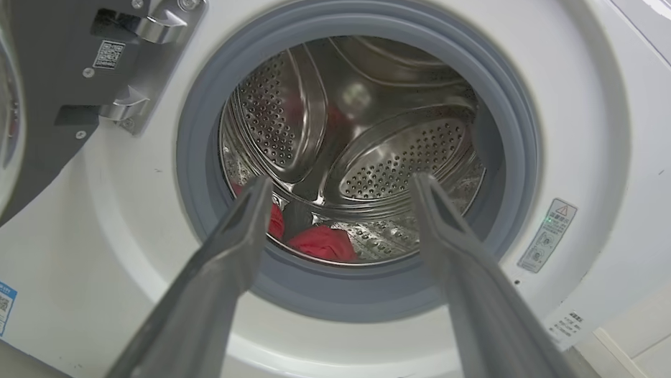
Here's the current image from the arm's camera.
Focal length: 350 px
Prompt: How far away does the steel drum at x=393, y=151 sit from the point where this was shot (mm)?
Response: 730

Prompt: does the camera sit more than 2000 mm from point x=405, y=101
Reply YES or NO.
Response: NO

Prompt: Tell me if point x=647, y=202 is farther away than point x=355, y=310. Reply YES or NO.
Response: NO

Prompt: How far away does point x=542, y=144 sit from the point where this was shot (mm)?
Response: 308

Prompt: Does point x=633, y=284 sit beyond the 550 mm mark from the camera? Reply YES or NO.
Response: NO

